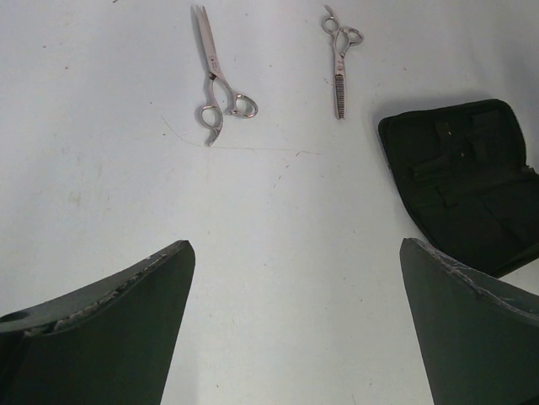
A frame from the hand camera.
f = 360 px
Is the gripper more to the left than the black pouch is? yes
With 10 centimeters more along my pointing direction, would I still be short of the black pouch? yes
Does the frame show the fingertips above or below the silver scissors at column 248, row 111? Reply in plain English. The fingertips appear below the silver scissors at column 248, row 111 in the frame.
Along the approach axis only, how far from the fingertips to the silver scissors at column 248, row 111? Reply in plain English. The silver scissors at column 248, row 111 is 23.5 centimeters ahead.
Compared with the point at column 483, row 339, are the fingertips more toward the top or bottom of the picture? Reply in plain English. The fingertips are nearer the top of the picture than the point at column 483, row 339.
